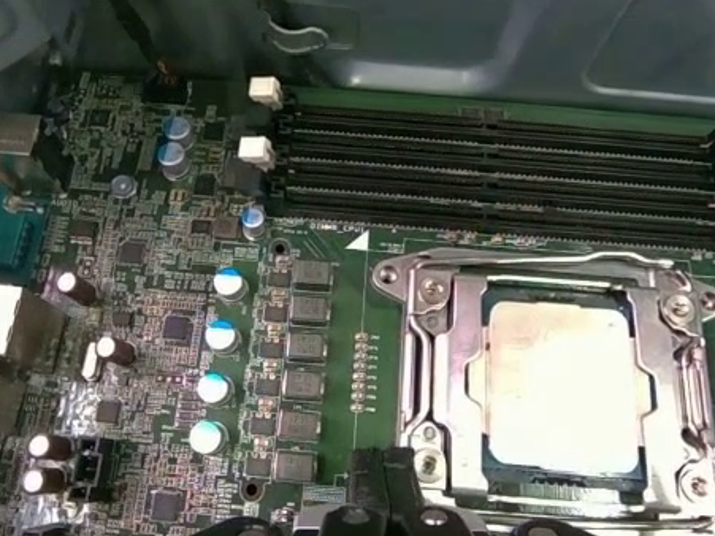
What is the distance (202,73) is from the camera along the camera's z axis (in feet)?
0.659

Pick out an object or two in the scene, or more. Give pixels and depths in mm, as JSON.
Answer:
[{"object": "socket", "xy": [671, 392], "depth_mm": 172}, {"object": "cpu", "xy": [557, 379], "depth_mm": 170}, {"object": "motherboard", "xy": [156, 271], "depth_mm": 182}]

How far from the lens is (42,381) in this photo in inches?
6.74

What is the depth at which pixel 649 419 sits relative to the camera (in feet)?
0.554

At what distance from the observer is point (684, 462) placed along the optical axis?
0.167 m

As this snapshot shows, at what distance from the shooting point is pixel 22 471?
16.4 centimetres

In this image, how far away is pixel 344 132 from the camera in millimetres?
197

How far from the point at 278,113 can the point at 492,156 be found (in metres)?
0.067

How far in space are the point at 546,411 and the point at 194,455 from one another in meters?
0.093

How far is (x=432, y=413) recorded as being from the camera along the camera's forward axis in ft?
0.558

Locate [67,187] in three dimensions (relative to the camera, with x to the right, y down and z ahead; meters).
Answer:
(-0.089, -0.025, 0.188)

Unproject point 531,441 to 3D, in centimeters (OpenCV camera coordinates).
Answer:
(4.5, 4.4, 16.5)

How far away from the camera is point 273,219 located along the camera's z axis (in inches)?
7.42

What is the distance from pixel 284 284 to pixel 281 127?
0.152 ft

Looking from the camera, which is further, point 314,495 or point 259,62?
point 259,62

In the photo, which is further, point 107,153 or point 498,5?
point 107,153

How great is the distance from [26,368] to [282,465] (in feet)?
0.243
